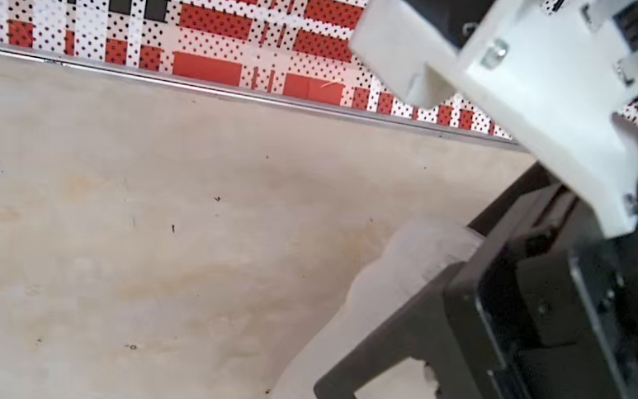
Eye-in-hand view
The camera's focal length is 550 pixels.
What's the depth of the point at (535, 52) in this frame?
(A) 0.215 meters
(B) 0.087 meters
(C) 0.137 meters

C

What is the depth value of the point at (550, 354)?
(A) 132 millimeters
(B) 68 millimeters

A

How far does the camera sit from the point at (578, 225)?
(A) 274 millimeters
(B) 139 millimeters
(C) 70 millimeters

B

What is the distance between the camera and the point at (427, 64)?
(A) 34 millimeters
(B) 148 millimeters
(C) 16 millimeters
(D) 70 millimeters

B

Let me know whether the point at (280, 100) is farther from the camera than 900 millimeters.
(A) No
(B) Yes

A

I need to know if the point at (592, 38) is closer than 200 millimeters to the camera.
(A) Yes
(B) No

A

